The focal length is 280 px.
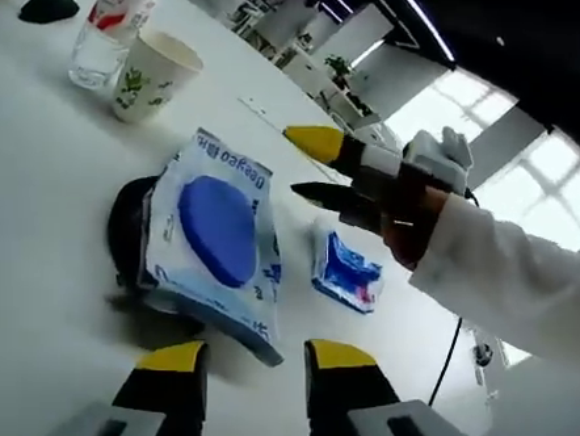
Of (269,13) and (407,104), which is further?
(407,104)

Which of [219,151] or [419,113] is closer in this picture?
[219,151]

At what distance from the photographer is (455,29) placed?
2938mm

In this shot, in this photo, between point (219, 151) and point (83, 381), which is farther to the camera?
point (219, 151)

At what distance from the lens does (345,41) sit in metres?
4.87

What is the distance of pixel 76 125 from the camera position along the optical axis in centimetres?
17.1

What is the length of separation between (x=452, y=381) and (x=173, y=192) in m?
0.78

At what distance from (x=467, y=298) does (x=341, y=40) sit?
6.04 metres

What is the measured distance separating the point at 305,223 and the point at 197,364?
29.4 cm

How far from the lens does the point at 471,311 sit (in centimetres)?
21.8

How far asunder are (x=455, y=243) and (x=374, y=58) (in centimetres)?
707.1

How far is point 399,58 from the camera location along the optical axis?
16.630 ft

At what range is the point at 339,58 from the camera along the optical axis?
132.30 inches

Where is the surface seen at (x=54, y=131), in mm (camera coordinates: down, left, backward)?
(-70, 182, -151)

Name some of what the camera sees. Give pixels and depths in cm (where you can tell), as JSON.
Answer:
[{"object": "paper cup", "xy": [148, 72], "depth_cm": 18.6}, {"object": "clear water bottle", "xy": [109, 20]}, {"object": "blue oval lid", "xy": [213, 229], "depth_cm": 19.4}, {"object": "small blue tissue packet", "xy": [344, 279], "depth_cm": 35.8}]

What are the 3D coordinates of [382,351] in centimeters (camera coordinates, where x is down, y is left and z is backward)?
(18.5, -13.5, -34.4)

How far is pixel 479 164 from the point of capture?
2.55m

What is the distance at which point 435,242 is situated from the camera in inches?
8.96
